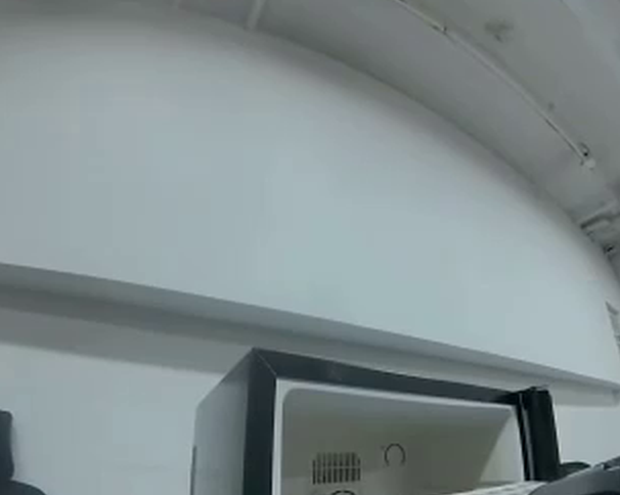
1. Between the point at (109, 125) and the point at (346, 138), how much farther out is the latter?
roughly 0.421m
2. Does the camera see the point at (215, 164) from a shorter distance than the point at (314, 373)?
no
3. Quick check: how far is the point at (109, 125) from the point at (340, 172)?
roughly 0.815m
4. how far away is the point at (340, 172) from the camera in this shot
roughly 1.222m
5. I wonder if the point at (322, 344) is further away from the camera than the point at (355, 487).
yes
6. Distance from the point at (314, 373) to the point at (355, 487)?
roughly 0.307m
